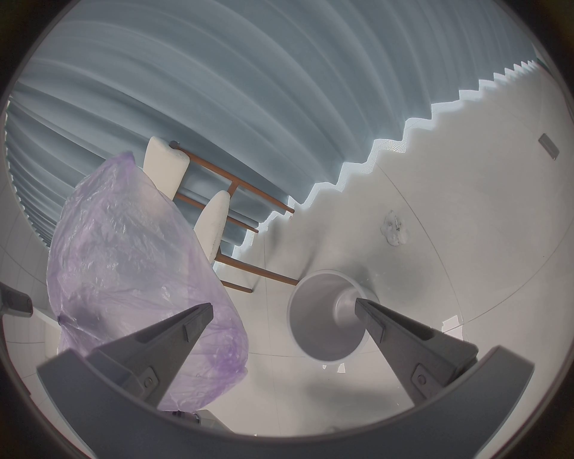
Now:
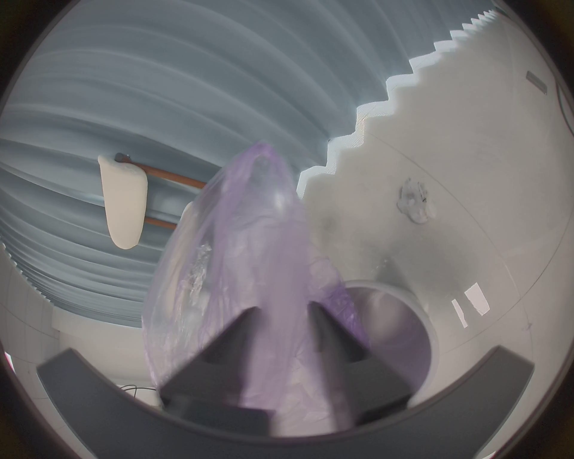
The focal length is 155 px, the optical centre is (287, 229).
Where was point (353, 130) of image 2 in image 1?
[365, 160]
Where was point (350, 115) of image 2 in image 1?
[366, 146]
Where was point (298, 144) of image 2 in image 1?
[317, 163]
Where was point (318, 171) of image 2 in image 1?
[329, 186]
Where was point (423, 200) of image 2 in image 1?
[397, 229]
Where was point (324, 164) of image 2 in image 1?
[334, 182]
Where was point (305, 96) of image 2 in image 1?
[330, 127]
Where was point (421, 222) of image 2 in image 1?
[395, 245]
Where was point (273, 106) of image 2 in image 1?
[303, 130]
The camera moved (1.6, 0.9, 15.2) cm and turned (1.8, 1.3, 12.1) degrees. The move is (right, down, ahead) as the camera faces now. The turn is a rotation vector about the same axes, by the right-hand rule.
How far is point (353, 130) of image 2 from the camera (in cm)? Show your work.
In image 1: (365, 160)
Lens distortion: too large to triangulate
Estimated depth ≈ 50.4 cm
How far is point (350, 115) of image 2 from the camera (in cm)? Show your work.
In image 1: (366, 146)
Lens distortion: too large to triangulate
Estimated depth ≈ 47.1 cm
